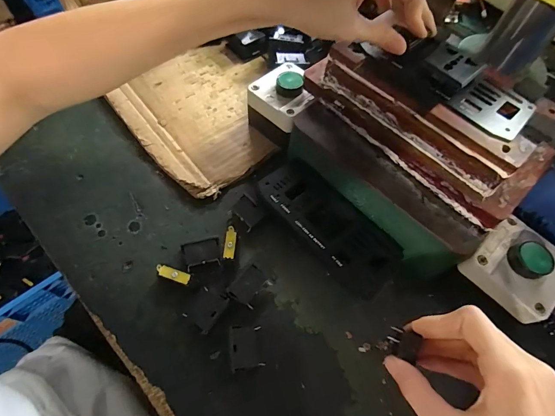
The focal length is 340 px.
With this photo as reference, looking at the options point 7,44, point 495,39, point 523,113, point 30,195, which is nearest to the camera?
point 7,44

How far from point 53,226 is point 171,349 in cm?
16.8

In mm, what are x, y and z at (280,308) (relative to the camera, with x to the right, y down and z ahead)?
(2, 91, 305)

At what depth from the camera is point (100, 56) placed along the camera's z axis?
0.25 m

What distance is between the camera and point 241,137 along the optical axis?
39.0cm

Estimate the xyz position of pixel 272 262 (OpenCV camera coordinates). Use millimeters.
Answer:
(-5, 52, 323)

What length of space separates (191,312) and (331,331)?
12.2 cm

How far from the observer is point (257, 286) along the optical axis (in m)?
0.30

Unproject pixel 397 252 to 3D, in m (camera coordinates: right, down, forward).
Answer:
(0.112, 0.042, 0.320)

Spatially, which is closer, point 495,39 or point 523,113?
point 523,113

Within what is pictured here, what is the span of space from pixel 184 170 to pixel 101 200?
0.287ft

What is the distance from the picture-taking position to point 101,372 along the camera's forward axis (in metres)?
0.36

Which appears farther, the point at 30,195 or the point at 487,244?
the point at 30,195

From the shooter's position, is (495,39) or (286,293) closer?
(286,293)

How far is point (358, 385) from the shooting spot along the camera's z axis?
0.912 ft

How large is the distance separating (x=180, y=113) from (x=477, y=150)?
0.31 m

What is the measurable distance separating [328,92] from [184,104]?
0.588 feet

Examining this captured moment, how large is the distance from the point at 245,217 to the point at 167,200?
0.08 meters

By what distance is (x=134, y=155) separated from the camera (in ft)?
1.20

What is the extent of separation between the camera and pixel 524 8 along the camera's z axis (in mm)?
338

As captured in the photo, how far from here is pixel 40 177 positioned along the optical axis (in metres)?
0.34

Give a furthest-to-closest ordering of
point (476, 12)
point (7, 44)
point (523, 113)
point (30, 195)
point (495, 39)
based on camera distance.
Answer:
point (476, 12)
point (495, 39)
point (30, 195)
point (523, 113)
point (7, 44)

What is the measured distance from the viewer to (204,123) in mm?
392
